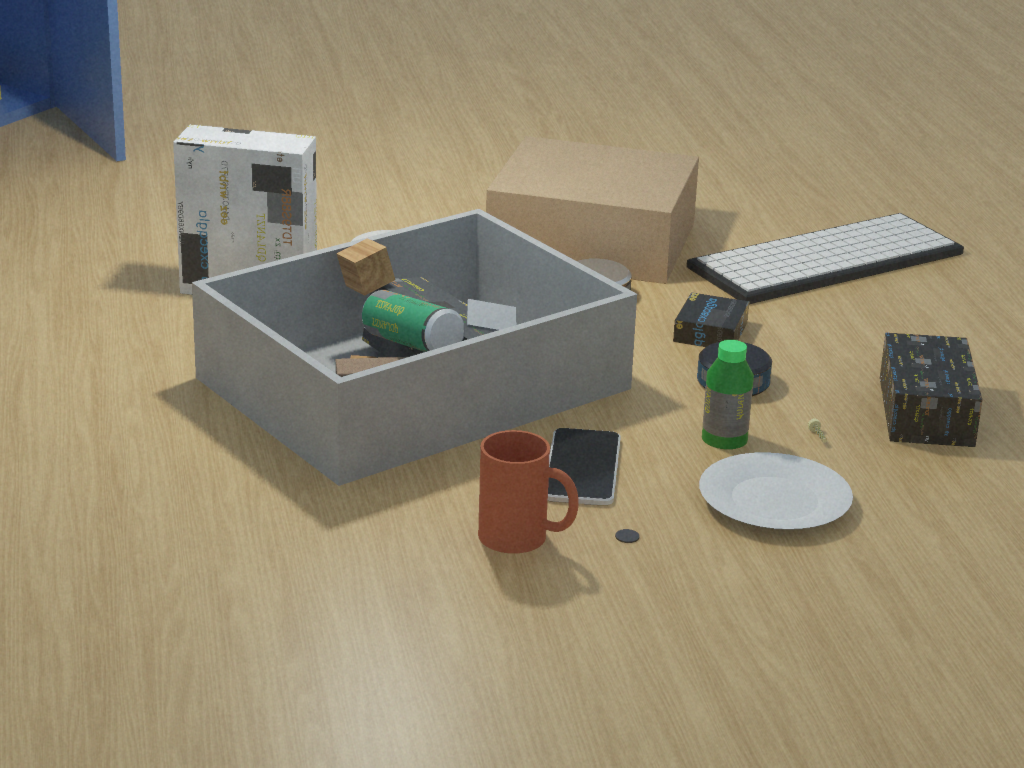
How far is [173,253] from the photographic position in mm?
2717

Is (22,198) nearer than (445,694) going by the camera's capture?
No

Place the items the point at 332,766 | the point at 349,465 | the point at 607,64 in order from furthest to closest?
the point at 607,64
the point at 349,465
the point at 332,766

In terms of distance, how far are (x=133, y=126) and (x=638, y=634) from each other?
148.7cm

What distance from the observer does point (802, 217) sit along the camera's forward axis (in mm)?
2894

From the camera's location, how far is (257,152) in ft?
8.21

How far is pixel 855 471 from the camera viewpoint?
7.404ft

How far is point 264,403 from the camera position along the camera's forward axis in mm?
2282

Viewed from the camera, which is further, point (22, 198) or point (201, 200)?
point (22, 198)

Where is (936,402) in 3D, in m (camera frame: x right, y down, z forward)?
(0.464, 0.020, 2.293)

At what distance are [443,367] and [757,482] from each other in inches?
13.94

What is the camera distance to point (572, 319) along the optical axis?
231.2 cm

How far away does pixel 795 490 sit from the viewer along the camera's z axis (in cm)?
220.8

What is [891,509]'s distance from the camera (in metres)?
2.19

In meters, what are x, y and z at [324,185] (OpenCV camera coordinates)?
(-0.263, -0.279, 2.944)

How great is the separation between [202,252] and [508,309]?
0.42m

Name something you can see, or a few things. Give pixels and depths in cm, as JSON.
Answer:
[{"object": "tile", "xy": [490, 315], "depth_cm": 237.3}]

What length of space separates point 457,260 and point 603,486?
0.48 meters
